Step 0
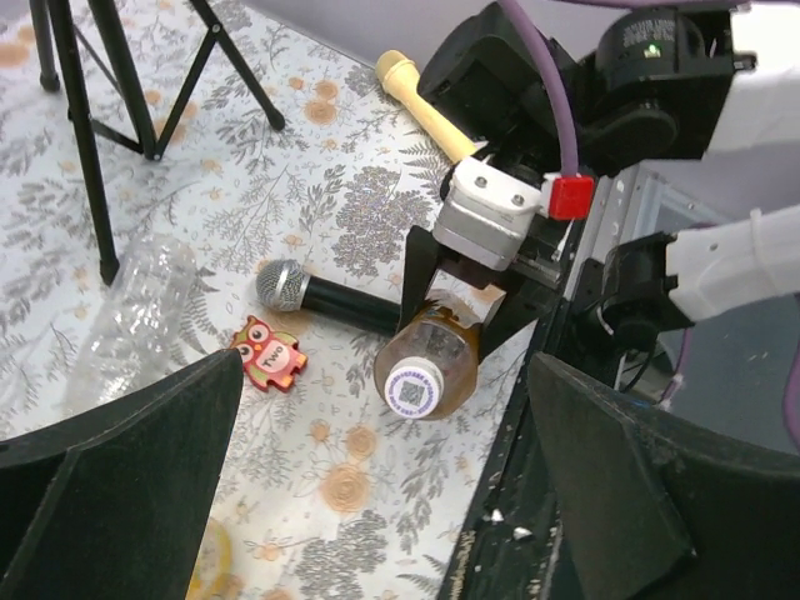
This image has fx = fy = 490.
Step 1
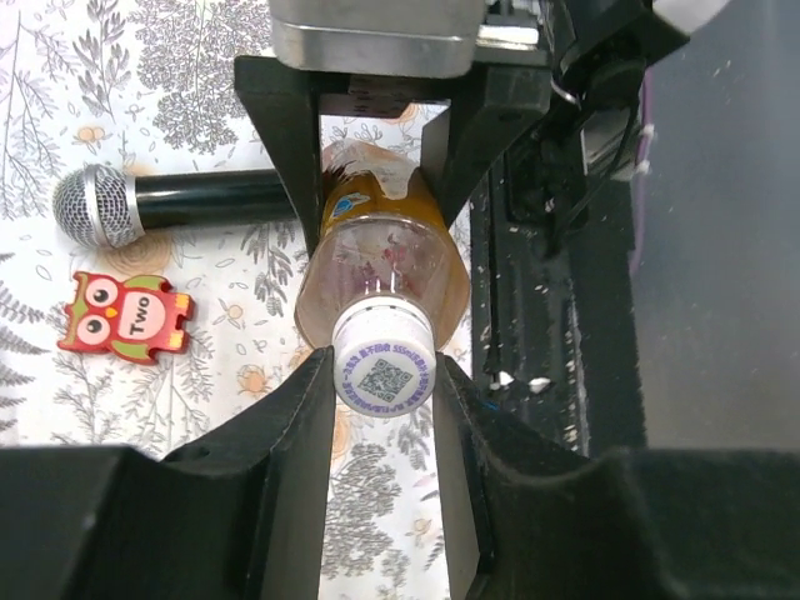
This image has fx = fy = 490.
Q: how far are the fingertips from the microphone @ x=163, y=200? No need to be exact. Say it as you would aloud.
two hundred fifteen millimetres
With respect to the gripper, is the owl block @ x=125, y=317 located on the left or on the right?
left
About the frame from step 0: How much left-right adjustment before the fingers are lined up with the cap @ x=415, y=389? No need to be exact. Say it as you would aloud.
fourteen millimetres right
